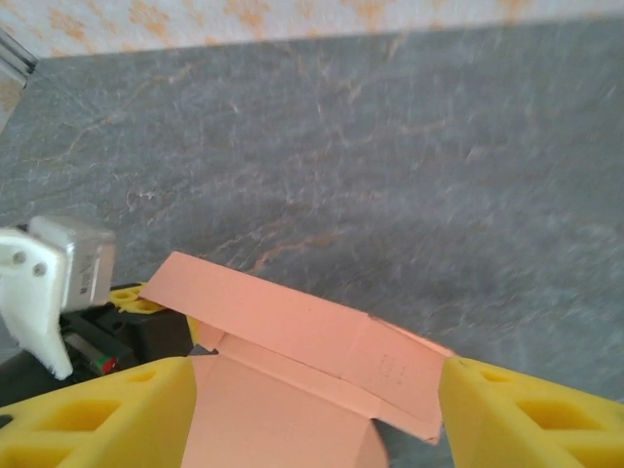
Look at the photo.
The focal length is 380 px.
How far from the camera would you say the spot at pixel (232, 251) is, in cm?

roughly 37.1 centimetres

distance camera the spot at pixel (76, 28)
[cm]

roughly 53.0 centimetres

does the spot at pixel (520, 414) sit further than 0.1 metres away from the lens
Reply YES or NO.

NO

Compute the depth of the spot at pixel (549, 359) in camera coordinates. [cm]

roughly 27.1 centimetres

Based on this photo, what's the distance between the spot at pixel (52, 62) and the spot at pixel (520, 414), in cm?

roughly 73.1 centimetres

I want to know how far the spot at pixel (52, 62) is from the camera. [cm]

roughly 57.5 centimetres

